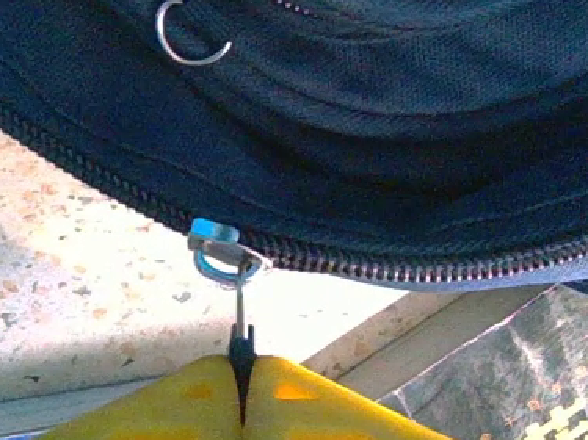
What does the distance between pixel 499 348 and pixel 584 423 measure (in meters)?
0.038

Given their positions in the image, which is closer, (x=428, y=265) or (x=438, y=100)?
(x=428, y=265)

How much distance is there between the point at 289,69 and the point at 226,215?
3.1cm

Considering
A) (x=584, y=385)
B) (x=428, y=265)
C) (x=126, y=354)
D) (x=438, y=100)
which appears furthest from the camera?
(x=584, y=385)

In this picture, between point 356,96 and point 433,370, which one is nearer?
point 356,96

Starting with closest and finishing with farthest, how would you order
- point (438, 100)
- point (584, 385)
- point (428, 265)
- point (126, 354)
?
point (428, 265) → point (438, 100) → point (126, 354) → point (584, 385)

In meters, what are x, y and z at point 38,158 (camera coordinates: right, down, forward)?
(-0.056, -0.013, 0.129)

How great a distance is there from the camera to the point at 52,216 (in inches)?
5.20

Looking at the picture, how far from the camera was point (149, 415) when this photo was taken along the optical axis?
7.3cm

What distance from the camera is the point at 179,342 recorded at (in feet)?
0.486

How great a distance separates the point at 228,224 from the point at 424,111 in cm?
4.8

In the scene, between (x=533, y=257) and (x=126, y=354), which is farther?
(x=126, y=354)

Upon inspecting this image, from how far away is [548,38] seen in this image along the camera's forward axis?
0.396ft

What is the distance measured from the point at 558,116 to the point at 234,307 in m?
0.084

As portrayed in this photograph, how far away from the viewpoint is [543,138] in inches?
5.01

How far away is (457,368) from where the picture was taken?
0.521 ft

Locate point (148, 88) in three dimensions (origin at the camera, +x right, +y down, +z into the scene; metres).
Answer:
(-0.028, -0.025, 0.113)

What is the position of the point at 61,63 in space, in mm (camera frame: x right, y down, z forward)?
(-43, -29, 108)

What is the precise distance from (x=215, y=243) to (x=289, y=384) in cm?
2.8

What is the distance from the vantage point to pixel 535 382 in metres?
0.169

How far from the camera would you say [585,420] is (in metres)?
0.178

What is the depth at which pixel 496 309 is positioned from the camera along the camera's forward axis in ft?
0.541

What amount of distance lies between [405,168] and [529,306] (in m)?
0.061
